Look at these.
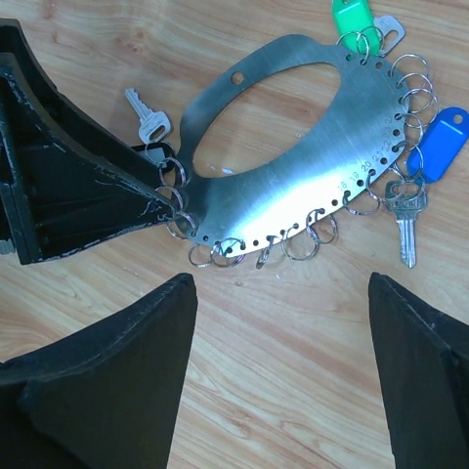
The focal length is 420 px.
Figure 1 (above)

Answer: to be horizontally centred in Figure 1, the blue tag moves left.
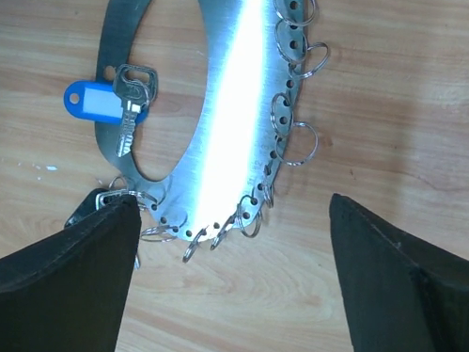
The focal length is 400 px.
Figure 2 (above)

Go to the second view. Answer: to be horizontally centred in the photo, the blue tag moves right.
